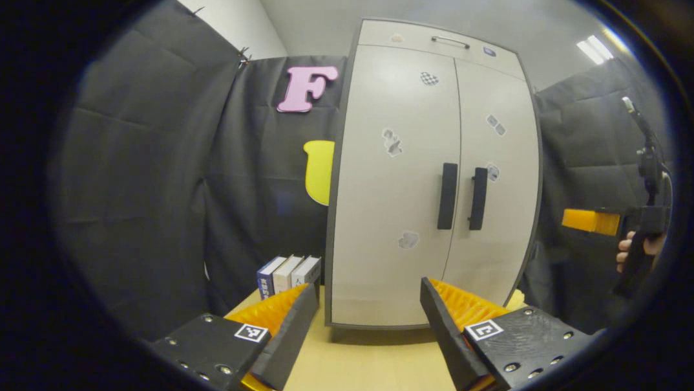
Find the distance between the point at (x=204, y=268) and the point at (x=408, y=257). I need it in centimeters. Answer in JSON.
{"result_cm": 106.8}

What is the depth value of the point at (x=408, y=257), in centimeters? Answer in JSON.
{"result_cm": 42.1}

How far does the point at (x=307, y=232) lie from the point of view of this shot, in centimeters? Answer in JSON.
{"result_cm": 93.6}

How much distance separates the camera from the point at (x=274, y=263), in centimeters? Answer in JSON.
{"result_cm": 57.1}

Find the distance between the point at (x=316, y=94) and the camera. I need it in centimeters. Answer in JSON.
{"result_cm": 95.4}

camera to the point at (x=204, y=268) distance pls
I need it in centimeters. Answer in JSON.
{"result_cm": 86.6}

Guess how far the point at (x=349, y=156) is from the lens. I need it in centimeters. Answer in JSON.
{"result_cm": 41.4}

Tell me the distance between the point at (x=349, y=156) and the point at (x=274, y=263). I need it in centimeters. Answer in JSON.
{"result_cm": 42.8}

